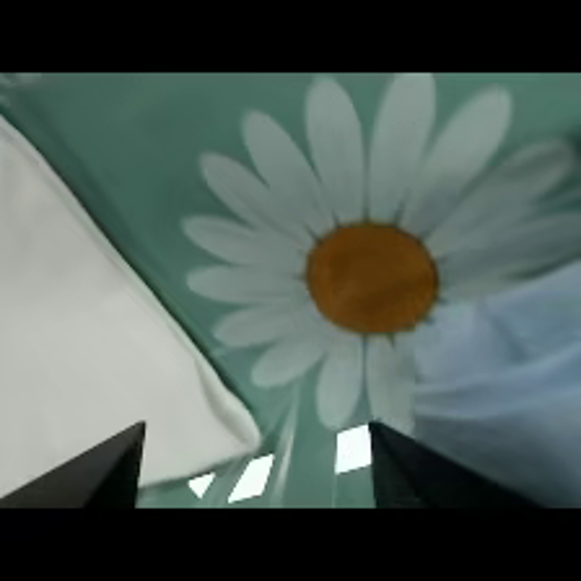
(1) Estimate depth: the spot at (79, 382). (in inches) Tell me briefly.
Solution: Maybe 10.6 inches.
(2) Estimate depth: the spot at (125, 250). (in inches) Tell me briefly.
Solution: Maybe 8.6 inches.
(3) Estimate depth: the spot at (538, 208). (in inches) Tell me briefly.
Solution: Maybe 6.1 inches.
(4) Estimate depth: the spot at (226, 118). (in inches) Tell me briefly.
Solution: Maybe 7.0 inches.
(5) Estimate depth: the spot at (89, 120). (in inches) Tell me briefly.
Solution: Maybe 7.7 inches.
(6) Estimate depth: the spot at (203, 182). (in inches) Tell me briefly.
Solution: Maybe 7.5 inches.
(7) Is the spot at (55, 359) less than 5 inches away from where the picture was taken? Return a boolean.
Solution: False
